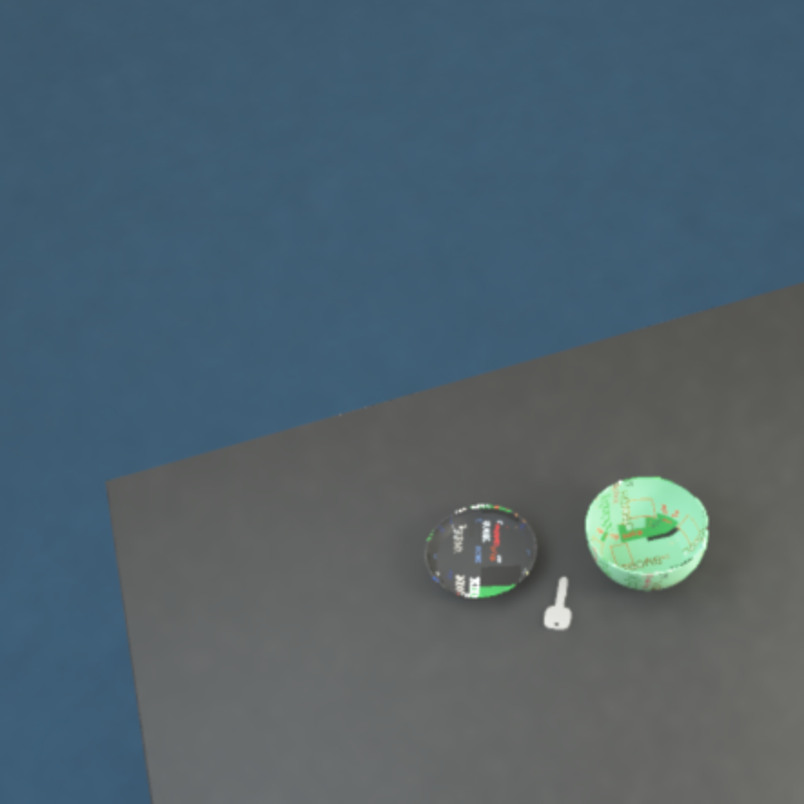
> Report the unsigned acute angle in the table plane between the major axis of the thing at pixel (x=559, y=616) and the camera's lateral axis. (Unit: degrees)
77 degrees
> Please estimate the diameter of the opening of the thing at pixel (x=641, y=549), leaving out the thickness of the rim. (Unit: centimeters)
11 cm
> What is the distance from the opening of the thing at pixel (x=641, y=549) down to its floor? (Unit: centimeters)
5 cm
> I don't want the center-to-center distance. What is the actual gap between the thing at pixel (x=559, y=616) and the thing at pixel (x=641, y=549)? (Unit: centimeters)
3 cm
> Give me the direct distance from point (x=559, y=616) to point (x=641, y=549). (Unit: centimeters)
10 cm
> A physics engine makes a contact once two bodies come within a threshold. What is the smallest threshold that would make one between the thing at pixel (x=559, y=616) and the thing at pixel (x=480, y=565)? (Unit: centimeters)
3 cm
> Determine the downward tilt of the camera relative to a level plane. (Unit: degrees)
46 degrees
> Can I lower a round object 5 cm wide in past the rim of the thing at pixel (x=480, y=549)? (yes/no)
Yes
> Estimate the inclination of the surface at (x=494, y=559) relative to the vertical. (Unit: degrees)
90 degrees
